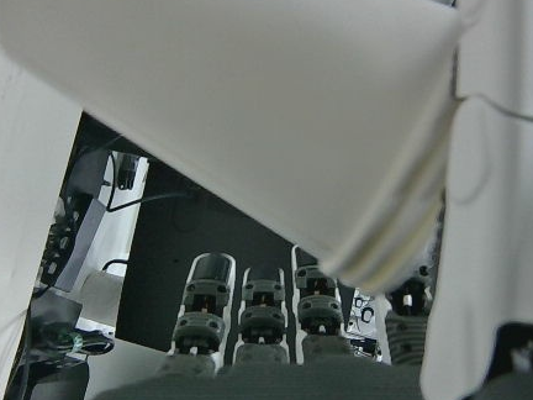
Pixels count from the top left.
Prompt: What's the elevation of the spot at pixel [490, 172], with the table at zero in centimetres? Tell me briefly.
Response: It's 33.0cm up.

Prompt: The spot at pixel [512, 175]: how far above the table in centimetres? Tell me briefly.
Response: Its height is 33.3cm.

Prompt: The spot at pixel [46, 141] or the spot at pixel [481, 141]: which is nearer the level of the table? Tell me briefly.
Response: The spot at pixel [46, 141] is lower.

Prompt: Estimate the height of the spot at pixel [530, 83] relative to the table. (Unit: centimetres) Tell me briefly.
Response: Its height is 33.4cm.

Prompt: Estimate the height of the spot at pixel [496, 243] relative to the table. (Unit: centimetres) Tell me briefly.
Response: Its height is 33.3cm.

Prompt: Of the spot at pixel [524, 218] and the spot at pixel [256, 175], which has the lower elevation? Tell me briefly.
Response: It's the spot at pixel [256, 175].

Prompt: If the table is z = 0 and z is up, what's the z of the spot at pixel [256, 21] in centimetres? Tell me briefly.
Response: Its height is 28.1cm.

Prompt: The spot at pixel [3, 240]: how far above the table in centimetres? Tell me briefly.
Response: Its height is 0.0cm.

